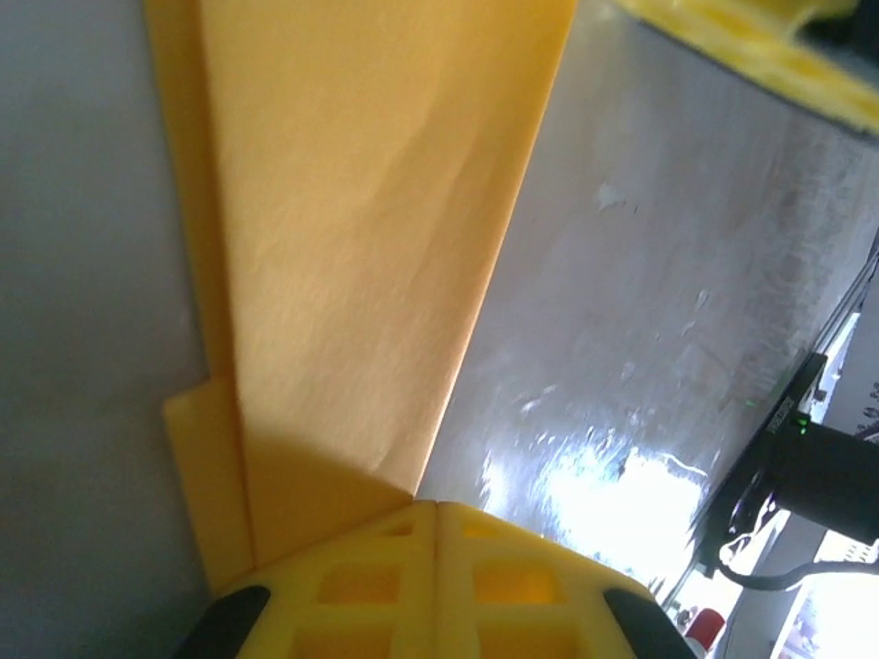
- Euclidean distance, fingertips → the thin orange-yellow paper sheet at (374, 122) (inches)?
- Around 2.6in to the thin orange-yellow paper sheet at (374, 122).
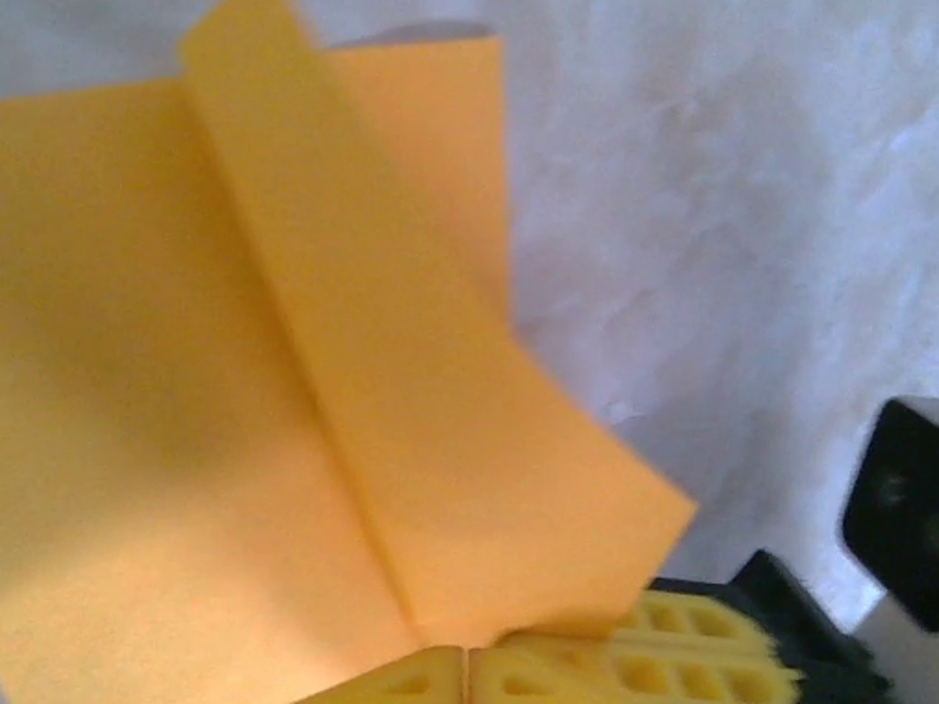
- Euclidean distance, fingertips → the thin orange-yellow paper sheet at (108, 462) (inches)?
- Around 2.2in to the thin orange-yellow paper sheet at (108, 462).
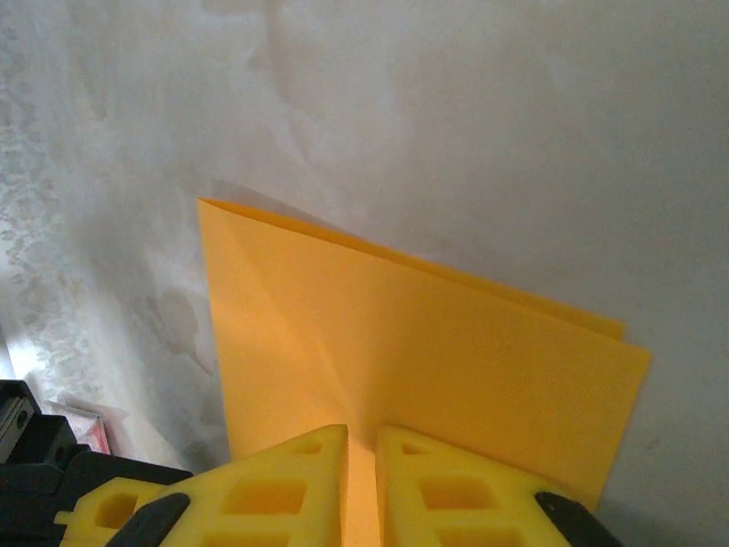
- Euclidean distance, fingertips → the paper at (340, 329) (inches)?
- Around 1.0in to the paper at (340, 329).
